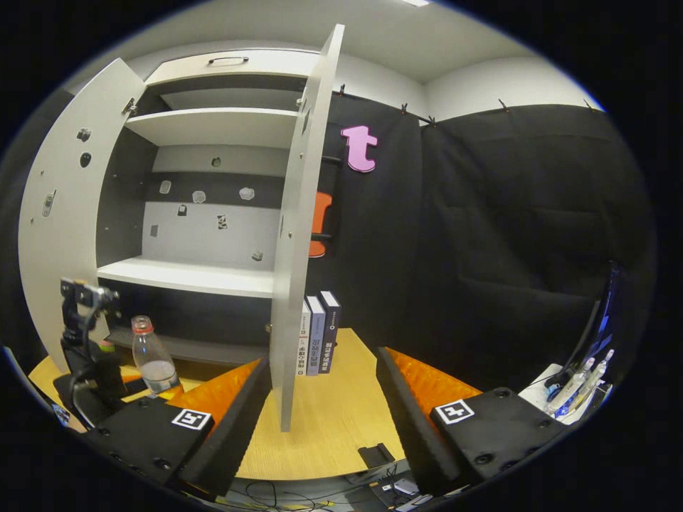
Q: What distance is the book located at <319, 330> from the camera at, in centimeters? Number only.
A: 68.5
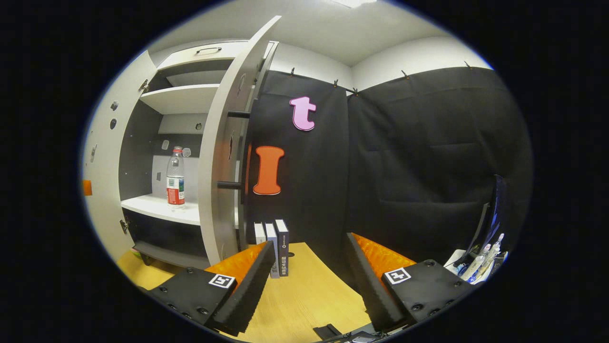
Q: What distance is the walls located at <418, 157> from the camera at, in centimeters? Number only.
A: 70.4
